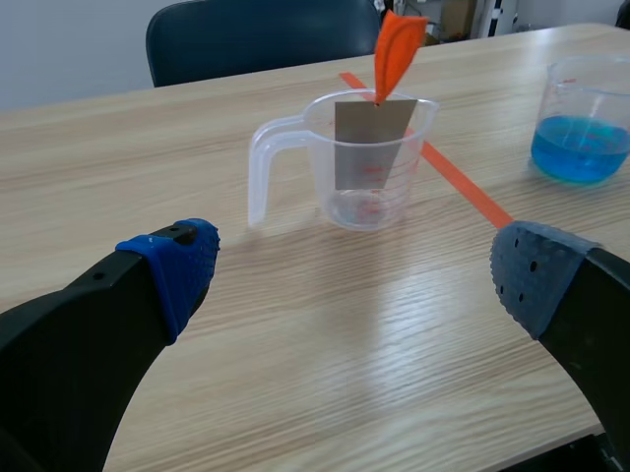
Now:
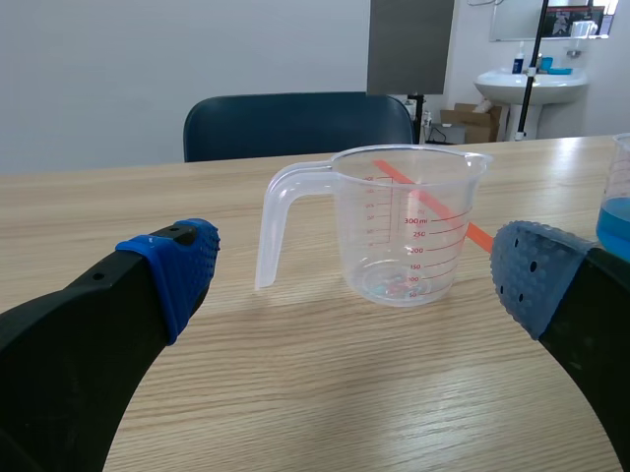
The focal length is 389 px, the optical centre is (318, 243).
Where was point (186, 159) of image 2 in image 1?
[155, 83]
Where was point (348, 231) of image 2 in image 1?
[322, 176]
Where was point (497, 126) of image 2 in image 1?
[475, 0]
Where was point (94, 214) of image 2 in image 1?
[86, 157]
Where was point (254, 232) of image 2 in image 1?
[239, 166]
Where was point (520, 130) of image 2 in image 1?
[497, 6]
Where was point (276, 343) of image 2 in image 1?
[272, 268]
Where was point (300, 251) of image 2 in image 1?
[282, 183]
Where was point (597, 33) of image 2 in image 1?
out of view
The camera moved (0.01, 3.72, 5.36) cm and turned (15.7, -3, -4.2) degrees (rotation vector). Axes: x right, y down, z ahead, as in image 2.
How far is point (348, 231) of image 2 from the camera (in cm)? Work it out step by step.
In image 1: (322, 176)
Lens distortion: small
With the camera's turn undone = (322, 176) rotated by (-15.7, 3, 4.2) degrees = (343, 285)
Parallax in y = 285 - 231 = 54 px
Pixels from centre = 285 - 243 = 42 px
Depth = (focal length * move down - pixels from centre * move ahead) / parallax = (389 * 3.72 - 42 * 5.36) / 54 = (1447.08 - 225.12) / 54 = 1221.96 / 54 = 22.6 cm
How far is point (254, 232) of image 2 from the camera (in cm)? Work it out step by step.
In image 1: (239, 166)
Lens distortion: small
With the camera's turn undone = (239, 166) rotated by (-15.7, 3, 4.2) degrees = (263, 269)
Parallax in y = 269 - 232 = 37 px
Pixels from centre = 269 - 243 = 26 px
Depth = (focal length * move down - pixels from centre * move ahead) / parallax = (389 * 3.72 - 26 * 5.36) / 37 = (1447.08 - 139.36) / 37 = 1307.72 / 37 = 35.3 cm
